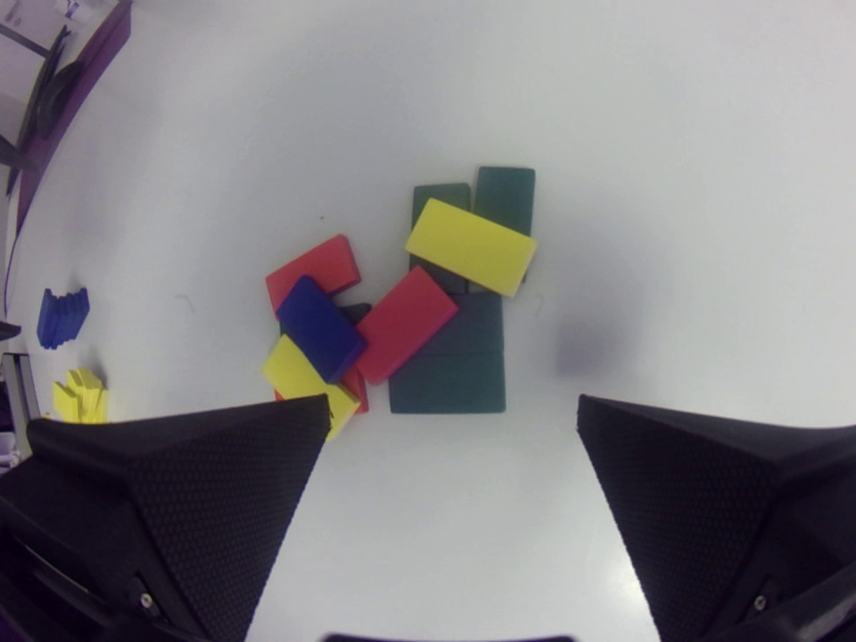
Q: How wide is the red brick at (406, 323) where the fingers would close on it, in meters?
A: ~0.022 m
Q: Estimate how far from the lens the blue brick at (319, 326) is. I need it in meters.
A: ~0.145 m
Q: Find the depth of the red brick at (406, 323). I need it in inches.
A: ~5.5 in
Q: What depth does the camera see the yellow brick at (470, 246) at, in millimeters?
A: ~137 mm
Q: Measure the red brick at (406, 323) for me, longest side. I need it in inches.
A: ~1.7 in
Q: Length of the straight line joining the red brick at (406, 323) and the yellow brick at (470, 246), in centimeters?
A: ~3.4 cm
